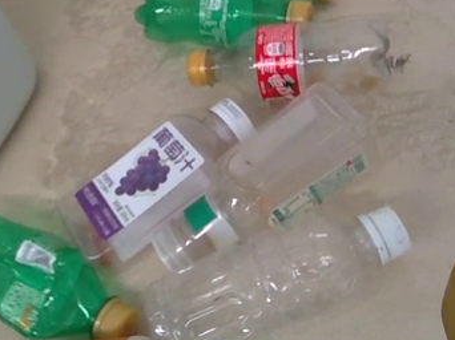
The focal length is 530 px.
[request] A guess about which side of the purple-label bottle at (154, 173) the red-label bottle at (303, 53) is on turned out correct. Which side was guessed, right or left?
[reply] right
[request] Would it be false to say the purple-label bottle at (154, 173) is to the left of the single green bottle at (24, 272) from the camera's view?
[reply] yes
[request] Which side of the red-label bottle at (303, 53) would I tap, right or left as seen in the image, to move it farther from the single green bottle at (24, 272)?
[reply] left
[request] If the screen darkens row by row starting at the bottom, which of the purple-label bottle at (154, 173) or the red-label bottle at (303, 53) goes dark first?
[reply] the purple-label bottle
